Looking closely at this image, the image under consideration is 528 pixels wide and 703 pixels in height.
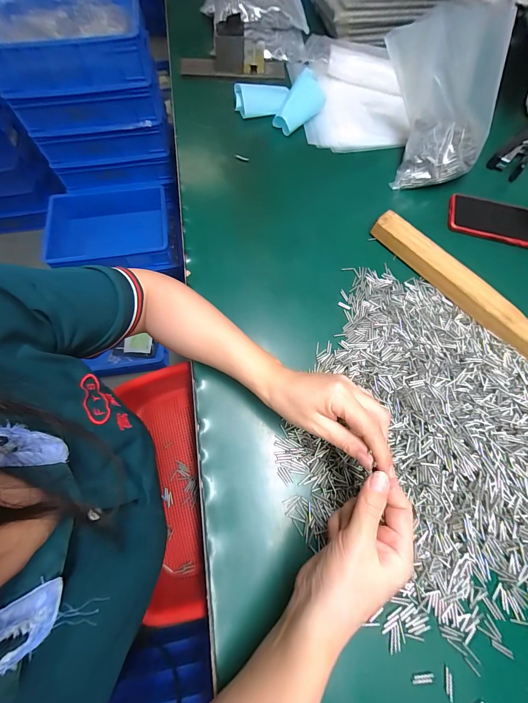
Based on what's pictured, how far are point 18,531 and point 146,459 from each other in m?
0.126

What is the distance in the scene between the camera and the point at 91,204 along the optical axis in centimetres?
104.2

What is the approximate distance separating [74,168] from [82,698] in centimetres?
124.6

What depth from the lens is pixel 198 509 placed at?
1.400ft

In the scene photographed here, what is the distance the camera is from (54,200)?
39.00 inches

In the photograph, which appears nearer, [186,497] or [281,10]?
[186,497]

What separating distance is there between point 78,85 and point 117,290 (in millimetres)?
869

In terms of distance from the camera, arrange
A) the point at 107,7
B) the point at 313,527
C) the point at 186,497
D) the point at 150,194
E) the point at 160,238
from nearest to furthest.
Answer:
the point at 313,527, the point at 186,497, the point at 107,7, the point at 150,194, the point at 160,238

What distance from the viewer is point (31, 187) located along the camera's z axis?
1.105 metres

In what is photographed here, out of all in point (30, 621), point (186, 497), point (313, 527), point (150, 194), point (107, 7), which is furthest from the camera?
point (150, 194)

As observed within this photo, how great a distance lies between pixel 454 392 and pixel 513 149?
0.466 meters

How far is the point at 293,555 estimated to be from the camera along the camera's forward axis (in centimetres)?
30.3

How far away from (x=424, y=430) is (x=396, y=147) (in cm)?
50.9

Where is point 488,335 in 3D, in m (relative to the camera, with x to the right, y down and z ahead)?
(0.292, -0.023, 0.395)

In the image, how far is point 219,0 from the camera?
1.914 feet

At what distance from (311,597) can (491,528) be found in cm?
21.6

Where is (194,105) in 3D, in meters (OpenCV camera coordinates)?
(-0.145, -0.509, 0.563)

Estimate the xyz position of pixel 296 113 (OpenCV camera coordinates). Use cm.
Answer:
(5.7, -42.9, 50.1)

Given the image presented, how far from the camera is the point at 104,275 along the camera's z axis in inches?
11.83

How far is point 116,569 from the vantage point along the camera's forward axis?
21.7 centimetres

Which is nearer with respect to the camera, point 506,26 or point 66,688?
point 66,688

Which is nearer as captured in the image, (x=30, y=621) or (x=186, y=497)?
(x=30, y=621)

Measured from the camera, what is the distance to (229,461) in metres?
0.332
